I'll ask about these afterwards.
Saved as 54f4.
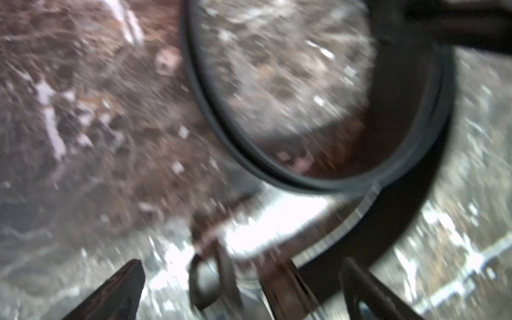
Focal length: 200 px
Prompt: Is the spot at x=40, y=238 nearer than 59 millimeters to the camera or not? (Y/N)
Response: N.

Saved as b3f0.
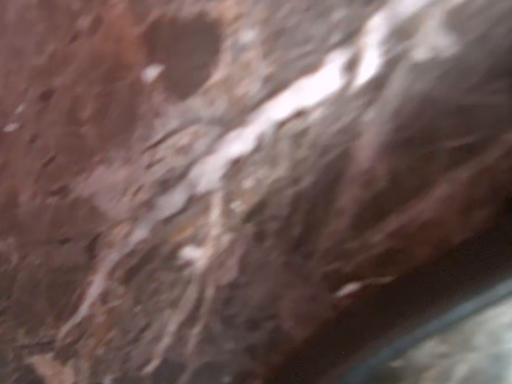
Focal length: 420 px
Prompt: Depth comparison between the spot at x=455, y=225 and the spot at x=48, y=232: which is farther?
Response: The spot at x=48, y=232.

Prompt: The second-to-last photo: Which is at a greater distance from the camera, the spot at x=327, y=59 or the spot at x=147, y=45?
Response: The spot at x=327, y=59.

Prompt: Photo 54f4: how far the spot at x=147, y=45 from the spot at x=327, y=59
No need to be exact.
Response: 113 millimeters.

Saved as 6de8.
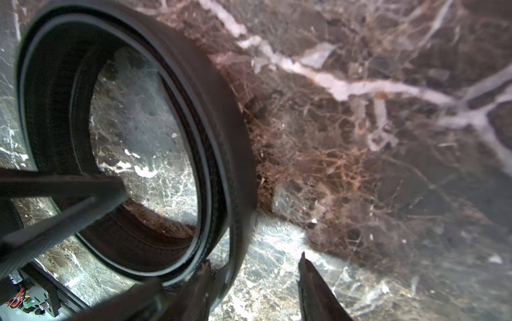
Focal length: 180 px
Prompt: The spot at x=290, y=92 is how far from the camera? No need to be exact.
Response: 85 millimeters.

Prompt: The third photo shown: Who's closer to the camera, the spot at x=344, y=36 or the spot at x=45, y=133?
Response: The spot at x=344, y=36.

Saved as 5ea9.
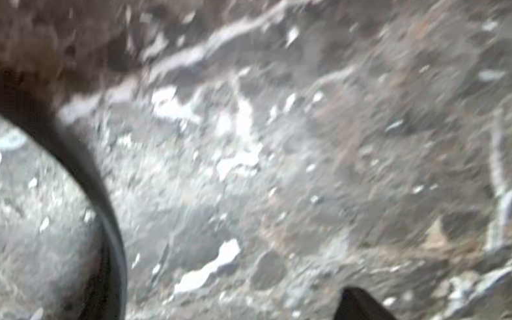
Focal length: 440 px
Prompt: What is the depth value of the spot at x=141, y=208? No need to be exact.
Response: 169 millimeters.

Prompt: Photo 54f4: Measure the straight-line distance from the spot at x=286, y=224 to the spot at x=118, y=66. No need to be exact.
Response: 140 millimeters.

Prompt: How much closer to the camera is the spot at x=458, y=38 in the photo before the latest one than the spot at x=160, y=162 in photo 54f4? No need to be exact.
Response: 59 millimeters.

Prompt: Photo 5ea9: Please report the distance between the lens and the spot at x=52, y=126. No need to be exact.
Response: 141 millimeters.

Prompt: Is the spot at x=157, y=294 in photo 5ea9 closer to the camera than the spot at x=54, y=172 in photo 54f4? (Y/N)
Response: N.

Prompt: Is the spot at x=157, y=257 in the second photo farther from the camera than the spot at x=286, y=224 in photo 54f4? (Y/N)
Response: N.

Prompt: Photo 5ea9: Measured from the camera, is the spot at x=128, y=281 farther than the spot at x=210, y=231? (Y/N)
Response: N.

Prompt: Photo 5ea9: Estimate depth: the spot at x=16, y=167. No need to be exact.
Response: 141 millimeters.

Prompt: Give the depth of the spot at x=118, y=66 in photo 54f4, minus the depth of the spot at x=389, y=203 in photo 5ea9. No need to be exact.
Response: -117 millimeters.

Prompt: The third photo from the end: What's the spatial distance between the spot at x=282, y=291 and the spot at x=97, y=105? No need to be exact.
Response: 54 millimeters.

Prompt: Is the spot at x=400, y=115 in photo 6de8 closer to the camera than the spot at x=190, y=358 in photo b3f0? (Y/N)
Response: Y.

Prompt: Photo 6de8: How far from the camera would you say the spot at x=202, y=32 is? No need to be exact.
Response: 91 millimeters.

